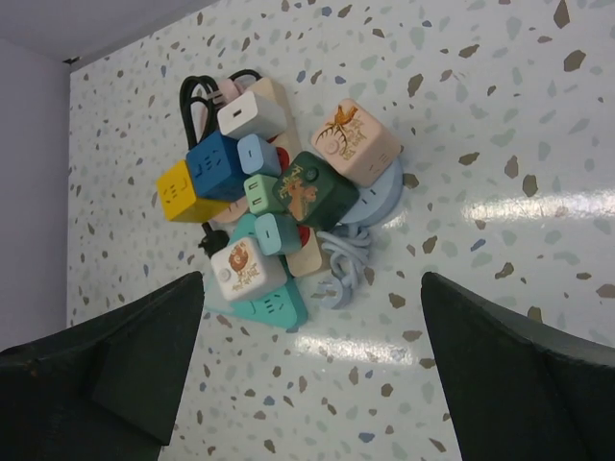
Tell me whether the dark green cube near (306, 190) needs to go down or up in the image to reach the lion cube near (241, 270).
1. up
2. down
2
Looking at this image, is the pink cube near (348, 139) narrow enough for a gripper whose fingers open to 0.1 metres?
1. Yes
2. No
1
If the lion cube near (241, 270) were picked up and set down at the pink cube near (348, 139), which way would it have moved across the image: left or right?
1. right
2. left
1
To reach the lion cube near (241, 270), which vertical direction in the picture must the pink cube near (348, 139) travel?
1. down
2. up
1
